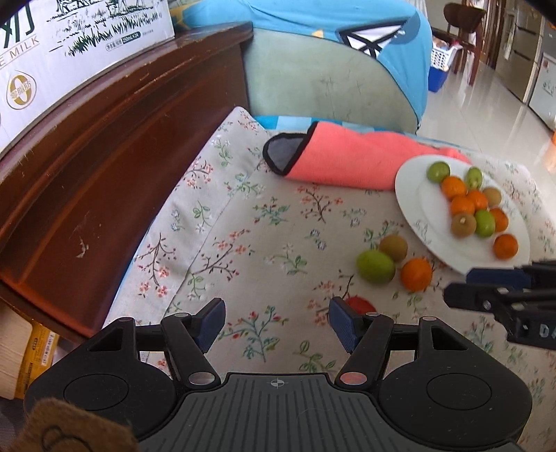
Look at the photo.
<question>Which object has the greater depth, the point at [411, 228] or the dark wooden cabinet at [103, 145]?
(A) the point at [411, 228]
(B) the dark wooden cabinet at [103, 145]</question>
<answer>(A)</answer>
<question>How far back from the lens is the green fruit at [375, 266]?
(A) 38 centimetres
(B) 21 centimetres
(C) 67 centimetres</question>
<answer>(B)</answer>
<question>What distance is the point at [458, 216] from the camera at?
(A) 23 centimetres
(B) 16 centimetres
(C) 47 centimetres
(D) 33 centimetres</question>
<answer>(A)</answer>
